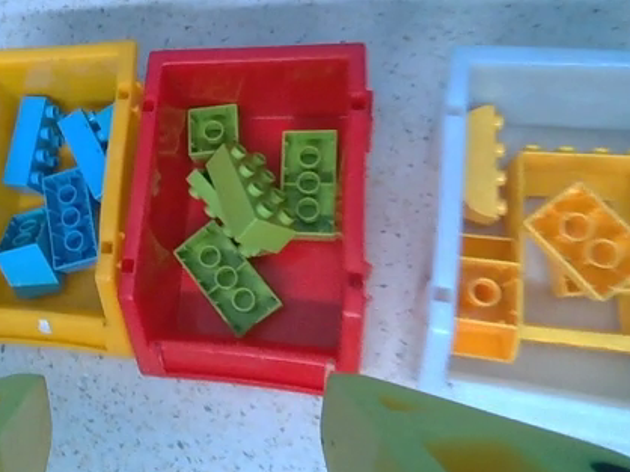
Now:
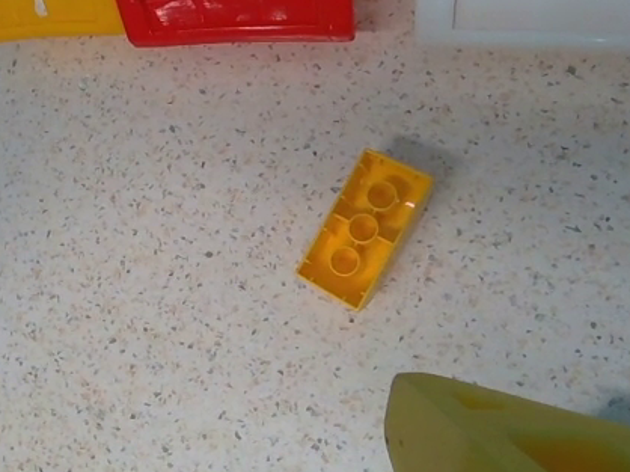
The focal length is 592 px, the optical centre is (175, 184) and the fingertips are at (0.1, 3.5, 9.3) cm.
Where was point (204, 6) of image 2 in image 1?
[217, 357]
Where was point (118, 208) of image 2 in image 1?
out of view
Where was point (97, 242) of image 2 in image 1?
out of view
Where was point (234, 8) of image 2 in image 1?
[247, 364]
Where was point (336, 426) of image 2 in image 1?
out of view
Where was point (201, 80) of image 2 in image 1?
[205, 396]
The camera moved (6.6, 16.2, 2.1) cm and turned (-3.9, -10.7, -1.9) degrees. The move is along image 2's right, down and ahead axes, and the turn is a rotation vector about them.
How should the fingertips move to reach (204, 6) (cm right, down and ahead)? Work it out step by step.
Same point in image 1: (217, 357)
Lens distortion: small
Without the rotation = (217, 357) rotated by (3.9, 10.7, 1.9) degrees = (324, 322)
Disparity in y = 322 - 6 = 316 px
Pixels from centre = 322 - 184 = 138 px
Depth = (focal length * move down - pixels from centre * move ahead) / disparity = (592 * 16.2 - 138 * 2.1) / 316 = (9590.4 - 289.8) / 316 = 9300.6 / 316 = 29.4 cm
Right of the camera = (x - centre x) * depth / focal length = (204 - 175) * 29.4 / 592 = 1.4 cm
Down from the camera = (y - centre y) * depth / focal length = (6 - 184) * 29.4 / 592 = -8.8 cm
From the fingertips = (right, down, depth) - fingertips = (1.4, -8.8, 29.4) - (0.1, 3.5, 9.3) = (1.3, -12.3, 20.1) cm
If I closed now, would that point be between the fingertips? no
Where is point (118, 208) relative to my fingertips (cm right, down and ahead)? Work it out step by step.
Same point in image 1: out of view, so can't triangulate
Depth ~ 33.3 cm
Right of the camera = (x - centre x) * depth / focal length = (118 - 175) * 33.3 / 592 = -3.2 cm
Down from the camera = (y - centre y) * depth / focal length = (208 - 184) * 33.3 / 592 = 1.3 cm
From the fingertips = (right, down, depth) - fingertips = (-3.2, 1.3, 33.3) - (0.1, 3.5, 9.3) = (-3.3, -2.2, 24.0) cm
If I closed now, would that point be between the fingertips? no
